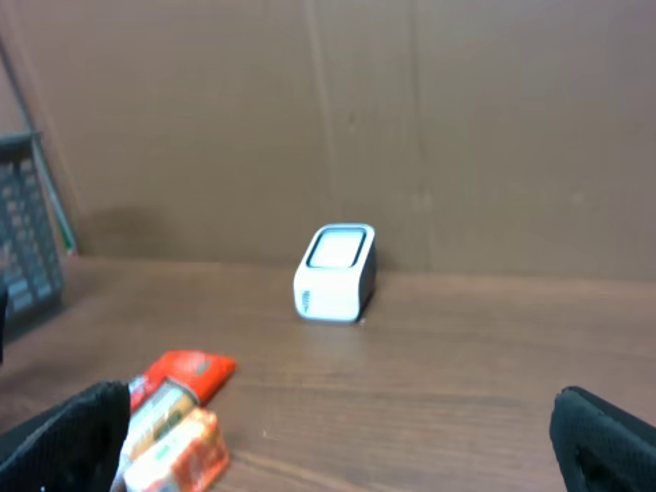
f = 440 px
How far left or right should I steer the arm to line up with the red package @ (198, 369)? [cm] left 15.1
How far forward along the approach axis does the red package @ (198, 369) sit relative to the gripper's fingertips? [cm] Digits only. 29.1
